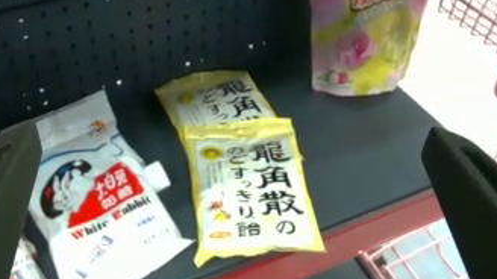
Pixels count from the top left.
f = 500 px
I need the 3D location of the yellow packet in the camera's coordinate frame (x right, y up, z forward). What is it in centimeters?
5.6, -3.1, 53.2
